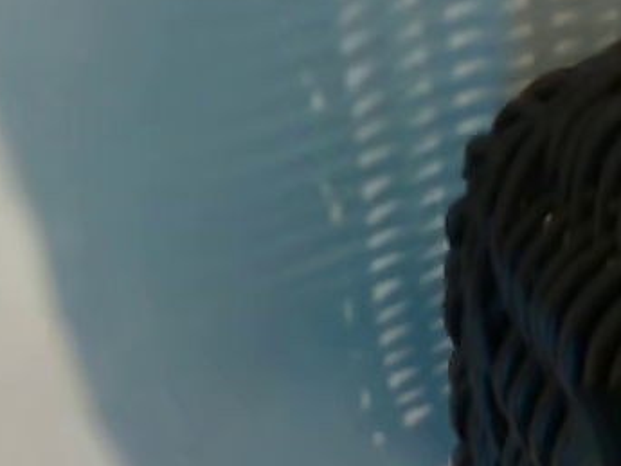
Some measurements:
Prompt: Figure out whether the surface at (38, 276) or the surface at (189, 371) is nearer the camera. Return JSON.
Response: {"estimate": "surface at (38, 276)"}

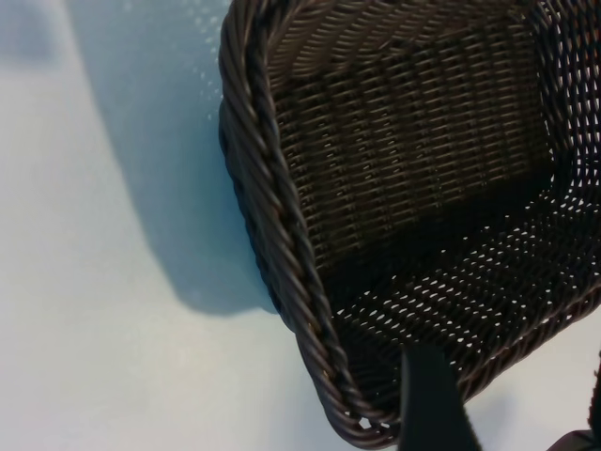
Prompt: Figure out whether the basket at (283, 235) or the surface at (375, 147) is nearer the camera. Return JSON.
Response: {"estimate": "basket at (283, 235)"}

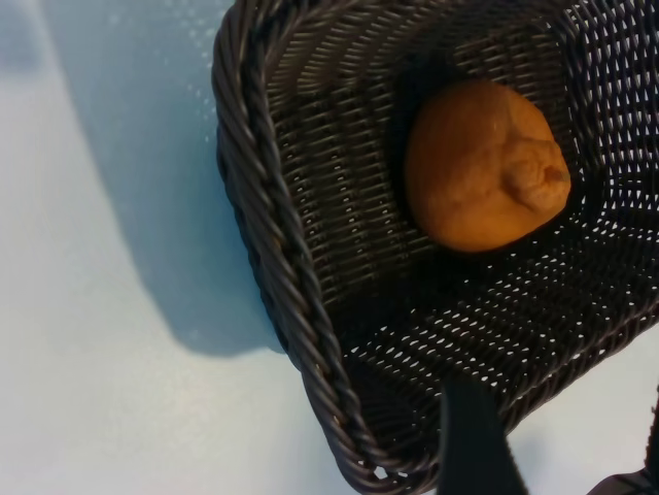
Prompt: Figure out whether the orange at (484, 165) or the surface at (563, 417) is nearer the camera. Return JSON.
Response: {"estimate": "orange at (484, 165)"}

